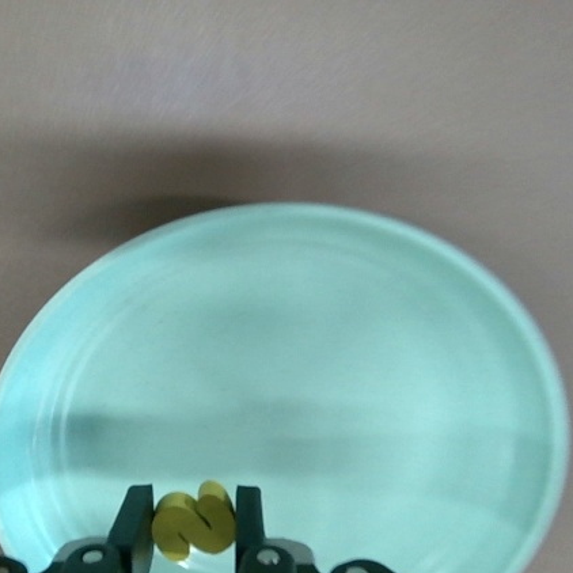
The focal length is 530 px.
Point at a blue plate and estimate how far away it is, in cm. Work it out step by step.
Pixel: (319, 356)
Endpoints: (3, 369), (566, 431)
Size in the image = √((566 - 3)² + (431 - 369)²) = 566 px
Physical size ≈ 19.7 cm
Distance = focal length × physical size / size in the image = 530 × 19.7 / 566 = 18.4 cm
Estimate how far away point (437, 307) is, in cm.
18.1
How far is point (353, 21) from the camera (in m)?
0.16
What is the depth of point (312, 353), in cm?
19.0
